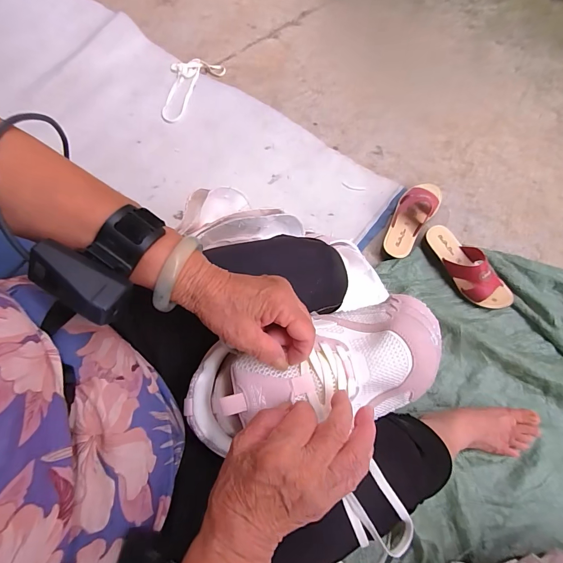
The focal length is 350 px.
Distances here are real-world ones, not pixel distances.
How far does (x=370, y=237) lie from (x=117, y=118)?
768 millimetres

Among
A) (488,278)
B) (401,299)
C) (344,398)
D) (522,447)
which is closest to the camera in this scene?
(344,398)

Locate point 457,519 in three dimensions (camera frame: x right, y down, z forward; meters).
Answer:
(0.315, 0.425, 0.622)

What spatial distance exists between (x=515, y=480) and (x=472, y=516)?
0.11 metres

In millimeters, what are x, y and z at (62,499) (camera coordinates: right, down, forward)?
(-131, 131, 206)

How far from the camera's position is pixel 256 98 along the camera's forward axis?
0.95m

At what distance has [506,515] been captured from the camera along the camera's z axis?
0.63 metres

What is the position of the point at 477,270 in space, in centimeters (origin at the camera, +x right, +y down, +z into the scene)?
(40.9, -2.3, 72.6)

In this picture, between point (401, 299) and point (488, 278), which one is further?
point (488, 278)

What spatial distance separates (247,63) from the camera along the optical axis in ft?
3.31

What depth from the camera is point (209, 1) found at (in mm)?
1099

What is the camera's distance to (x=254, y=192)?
2.854ft

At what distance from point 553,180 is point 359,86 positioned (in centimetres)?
55.9

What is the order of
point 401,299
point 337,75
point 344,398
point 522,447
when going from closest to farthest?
point 344,398, point 401,299, point 522,447, point 337,75

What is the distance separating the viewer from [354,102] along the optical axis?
0.96 m

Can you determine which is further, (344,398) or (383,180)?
(383,180)

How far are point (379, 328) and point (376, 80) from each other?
0.92 metres

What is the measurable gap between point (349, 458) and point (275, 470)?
0.05 meters

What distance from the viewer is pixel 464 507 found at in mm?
621

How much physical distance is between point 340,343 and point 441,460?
27.9 cm

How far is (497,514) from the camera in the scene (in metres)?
0.63

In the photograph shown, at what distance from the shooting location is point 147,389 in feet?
1.06

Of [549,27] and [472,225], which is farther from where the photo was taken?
[549,27]
